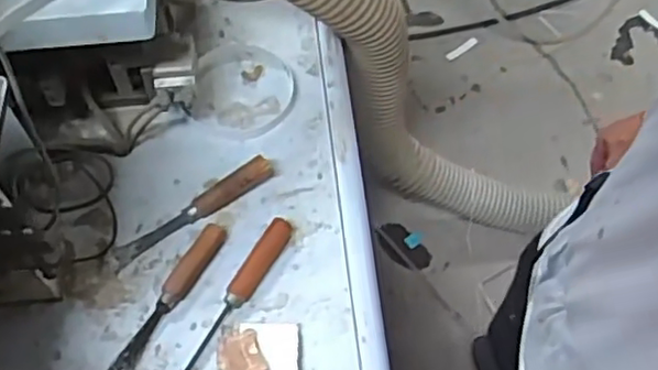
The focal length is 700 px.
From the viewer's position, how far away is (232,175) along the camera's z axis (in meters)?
0.964

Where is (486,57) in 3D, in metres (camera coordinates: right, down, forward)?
(0.415, -0.334, 1.835)

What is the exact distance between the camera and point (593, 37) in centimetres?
186.1

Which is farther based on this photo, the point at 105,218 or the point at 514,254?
the point at 514,254

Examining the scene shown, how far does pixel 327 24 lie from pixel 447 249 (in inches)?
25.66

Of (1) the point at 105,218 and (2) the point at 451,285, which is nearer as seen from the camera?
(1) the point at 105,218

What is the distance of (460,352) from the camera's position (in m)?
1.427

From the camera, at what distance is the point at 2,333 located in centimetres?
87.8

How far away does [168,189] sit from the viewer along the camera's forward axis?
98.2 centimetres

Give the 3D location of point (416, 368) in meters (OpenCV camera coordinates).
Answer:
(0.176, 0.369, 1.409)

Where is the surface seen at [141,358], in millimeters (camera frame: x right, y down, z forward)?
(-232, 214, 863)

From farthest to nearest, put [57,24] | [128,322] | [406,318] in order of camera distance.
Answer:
[406,318]
[128,322]
[57,24]

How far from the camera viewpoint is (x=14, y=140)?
979 mm

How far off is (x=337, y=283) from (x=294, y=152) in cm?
21.0

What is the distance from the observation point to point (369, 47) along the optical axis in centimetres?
118.1

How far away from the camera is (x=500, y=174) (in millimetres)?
1647

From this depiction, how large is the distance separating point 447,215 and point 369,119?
0.402 meters

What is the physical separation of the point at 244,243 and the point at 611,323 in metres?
0.618

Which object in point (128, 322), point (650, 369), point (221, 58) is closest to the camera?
point (650, 369)

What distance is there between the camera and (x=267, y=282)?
90.9 centimetres

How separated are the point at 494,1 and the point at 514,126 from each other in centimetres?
41.8

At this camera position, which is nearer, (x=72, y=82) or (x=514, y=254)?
(x=72, y=82)

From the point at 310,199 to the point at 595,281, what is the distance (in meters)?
0.601
